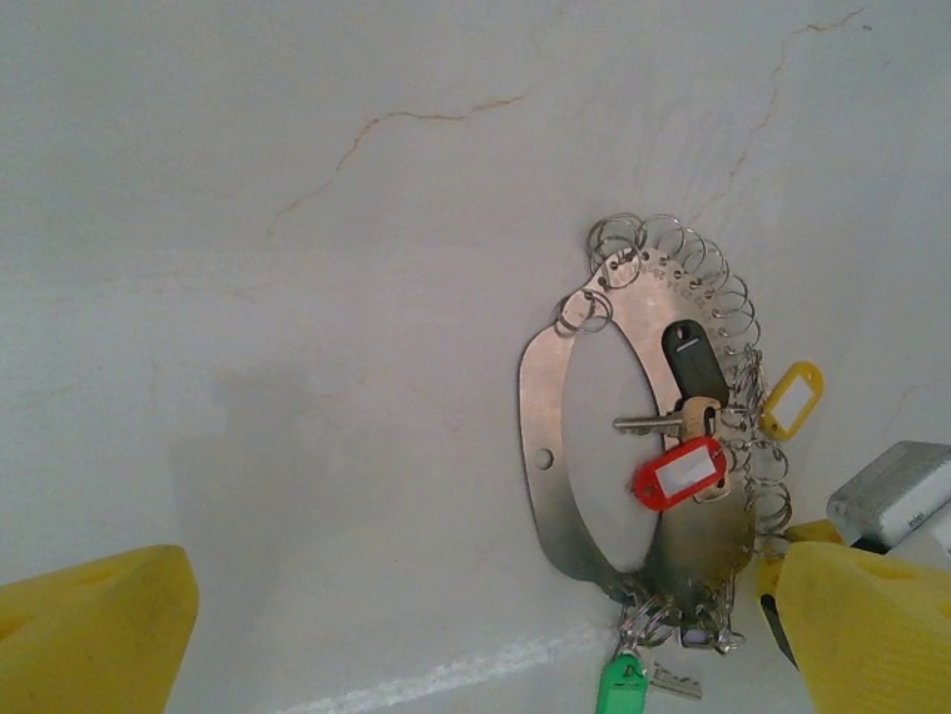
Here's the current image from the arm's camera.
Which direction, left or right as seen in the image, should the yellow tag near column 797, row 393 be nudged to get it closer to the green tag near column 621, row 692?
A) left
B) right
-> A
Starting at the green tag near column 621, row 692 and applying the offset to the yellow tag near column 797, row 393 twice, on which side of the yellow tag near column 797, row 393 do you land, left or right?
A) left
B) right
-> B
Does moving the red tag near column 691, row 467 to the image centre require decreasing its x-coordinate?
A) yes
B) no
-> A
